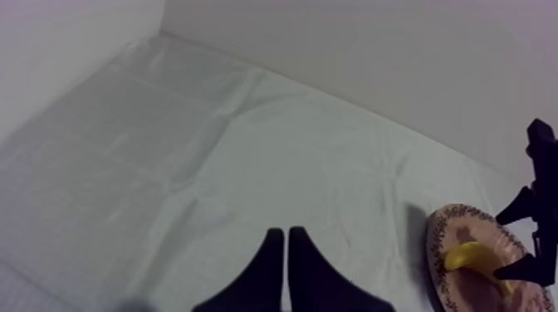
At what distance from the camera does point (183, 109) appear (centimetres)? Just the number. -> 48.0
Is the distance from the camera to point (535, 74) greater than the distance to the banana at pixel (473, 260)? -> Yes.
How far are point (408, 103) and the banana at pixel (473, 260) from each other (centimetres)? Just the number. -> 39.3
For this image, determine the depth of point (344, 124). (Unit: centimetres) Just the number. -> 59.0
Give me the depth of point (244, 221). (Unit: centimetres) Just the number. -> 35.3
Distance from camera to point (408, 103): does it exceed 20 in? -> Yes.
